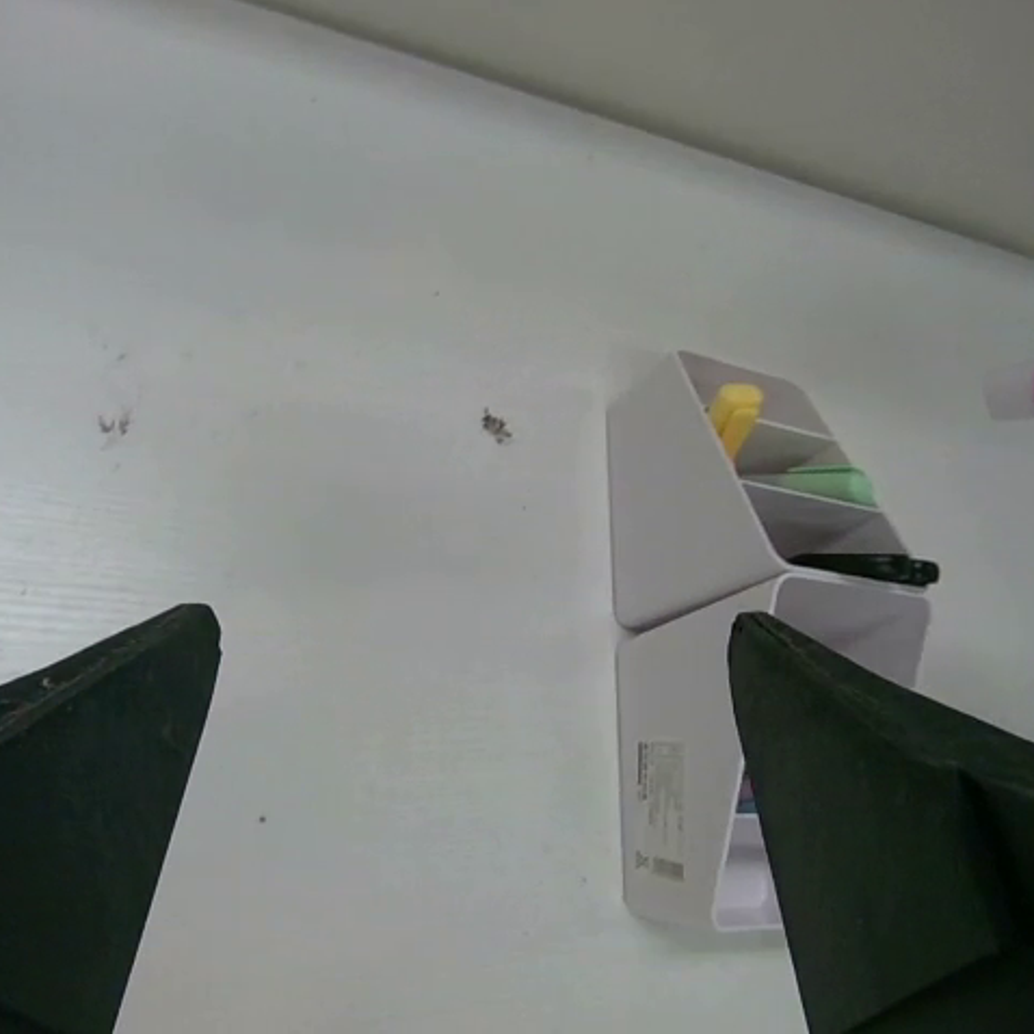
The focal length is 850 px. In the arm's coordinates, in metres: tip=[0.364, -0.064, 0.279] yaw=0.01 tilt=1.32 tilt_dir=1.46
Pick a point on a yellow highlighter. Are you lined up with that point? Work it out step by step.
Yellow highlighter: at (736, 405)
Going straight down, the gripper lands at: (229, 778)
Offset right in the image ≈ 0.197 m
Offset up in the image ≈ 0.172 m
Image right, in the arm's axes = (cos(yaw), sin(yaw)) = (cos(0.01), sin(0.01)) = (1.000, 0.010)
Image up, in the arm's axes = (-sin(yaw), cos(yaw)) = (-0.010, 1.000)
Move = offset right * image right + offset up * image up = 0.197 * (1.000, 0.010) + 0.172 * (-0.010, 1.000) = (0.195, 0.174) m
Target = tip + move = (0.364, -0.064) + (0.195, 0.174) = (0.559, 0.110) m
Distance to move = sqrt(0.195^2 + 0.174^2) = 0.261 m
Lined up (within 0.02 m)? 0.261 >= 0.02, so no
